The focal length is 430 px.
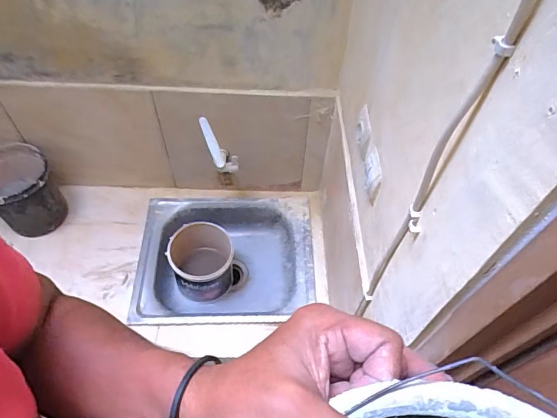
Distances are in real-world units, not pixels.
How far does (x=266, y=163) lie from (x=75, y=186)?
0.600 meters

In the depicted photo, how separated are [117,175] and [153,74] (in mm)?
406

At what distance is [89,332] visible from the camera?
1.079 feet

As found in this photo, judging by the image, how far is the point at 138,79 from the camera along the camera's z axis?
1.029 m

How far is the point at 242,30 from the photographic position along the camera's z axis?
0.931m

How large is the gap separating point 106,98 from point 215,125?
0.909 ft

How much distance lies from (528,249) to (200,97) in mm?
899

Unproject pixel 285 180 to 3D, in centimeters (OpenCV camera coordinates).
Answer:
(2.3, -8.8, 133.6)

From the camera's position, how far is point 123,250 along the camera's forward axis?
1.263 m

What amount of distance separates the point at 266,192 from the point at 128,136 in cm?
45.0

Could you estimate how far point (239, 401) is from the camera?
0.732 ft

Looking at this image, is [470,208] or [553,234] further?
[470,208]

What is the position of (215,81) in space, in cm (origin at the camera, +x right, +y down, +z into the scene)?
(-15.3, -31.1, 103.9)

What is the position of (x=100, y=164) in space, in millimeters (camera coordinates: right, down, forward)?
(-523, -131, 1266)

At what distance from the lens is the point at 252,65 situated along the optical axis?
1010 mm

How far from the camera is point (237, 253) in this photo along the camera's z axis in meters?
1.407

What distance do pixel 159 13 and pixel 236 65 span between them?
202 mm

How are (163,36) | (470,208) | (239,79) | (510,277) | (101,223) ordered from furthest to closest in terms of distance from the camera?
(101,223)
(239,79)
(163,36)
(470,208)
(510,277)

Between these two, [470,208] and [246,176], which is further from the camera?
[246,176]

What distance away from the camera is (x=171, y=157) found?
4.103 ft

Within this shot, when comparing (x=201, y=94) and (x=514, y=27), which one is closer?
(x=514, y=27)

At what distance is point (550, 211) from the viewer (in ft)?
0.990

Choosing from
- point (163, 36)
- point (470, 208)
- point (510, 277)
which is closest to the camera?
point (510, 277)
